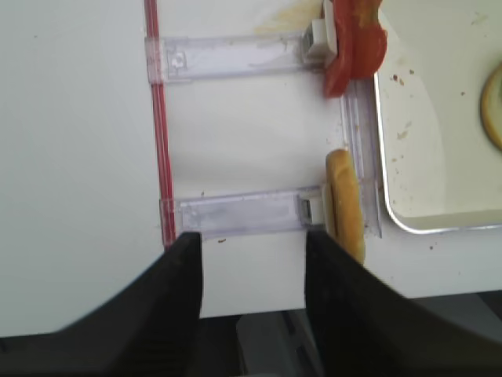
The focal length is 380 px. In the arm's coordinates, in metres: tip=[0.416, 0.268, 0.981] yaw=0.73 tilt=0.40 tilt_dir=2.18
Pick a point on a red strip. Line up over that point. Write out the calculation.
Red strip: pixel (168, 196)
Spot straight below the gripper: (238, 208)
Gap right in the image ≈ -0.062 m
Gap up in the image ≈ 0.011 m
Image right, in the arm's axes = (cos(yaw), sin(yaw)) = (cos(0.73), sin(0.73)) = (0.745, 0.667)
Image up, in the arm's axes = (-sin(yaw), cos(yaw)) = (-0.667, 0.745)
Move = gap right · image right + gap up · image up = -0.062 · (0.745, 0.667) + 0.011 · (-0.667, 0.745) = (-0.054, -0.033) m
Target = tip + move = (0.416, 0.268) + (-0.054, -0.033) = (0.362, 0.235) m
Distance to move = √((-0.054)² + (-0.033)²) = 0.063 m
Already lined up (within 0.02 m)? 0.063 ≥ 0.02, so no
